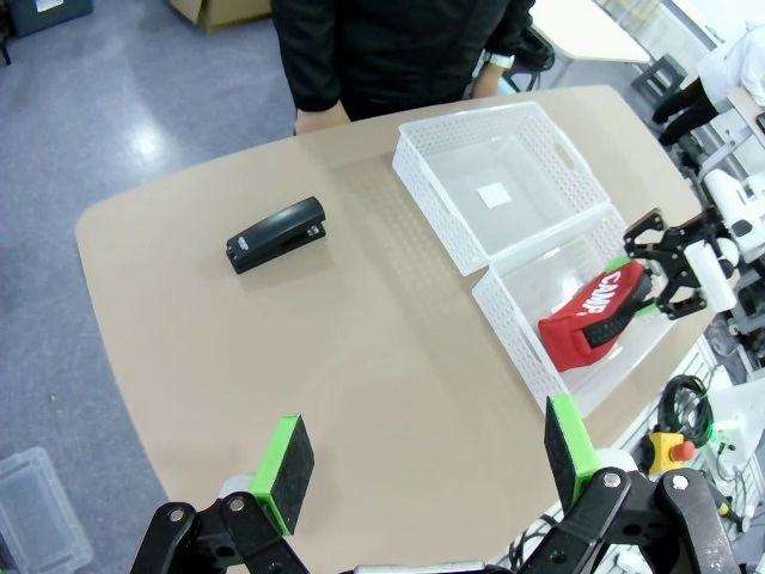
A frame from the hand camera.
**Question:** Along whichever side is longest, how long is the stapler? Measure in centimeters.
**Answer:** 11.9 cm.

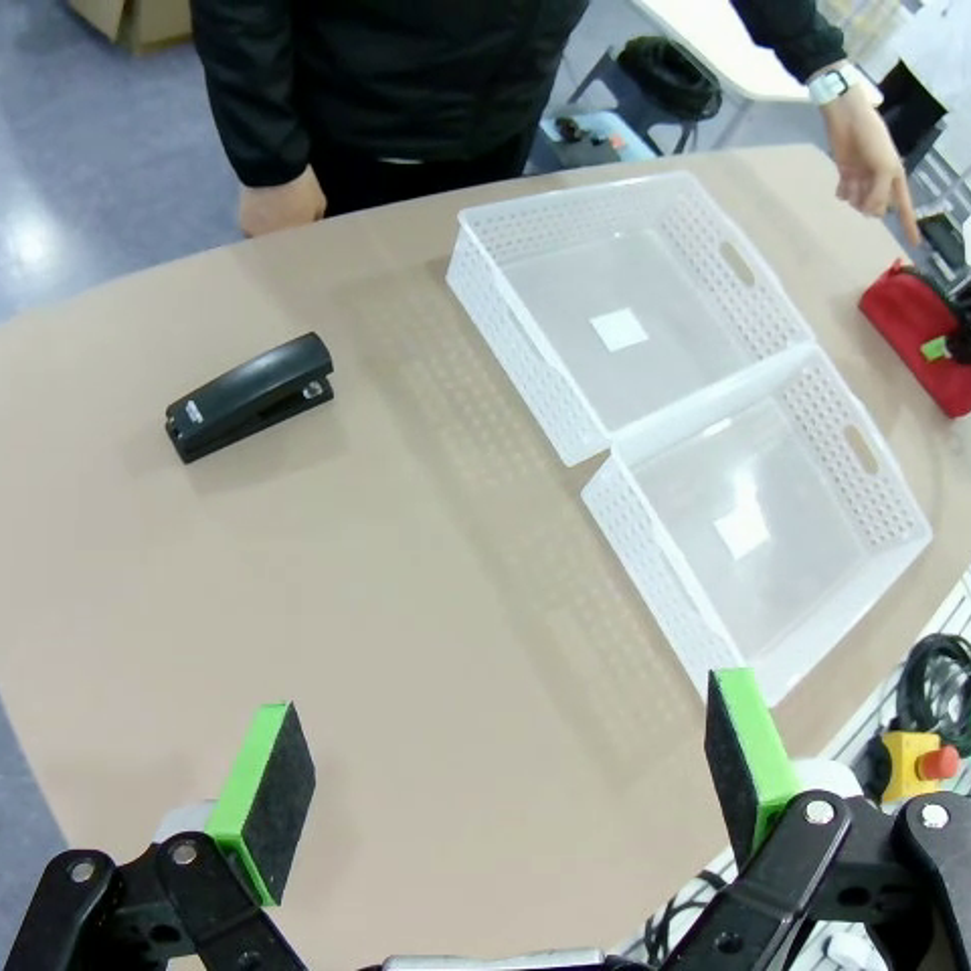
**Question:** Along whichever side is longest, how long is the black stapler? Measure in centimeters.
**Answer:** 11.7 cm.

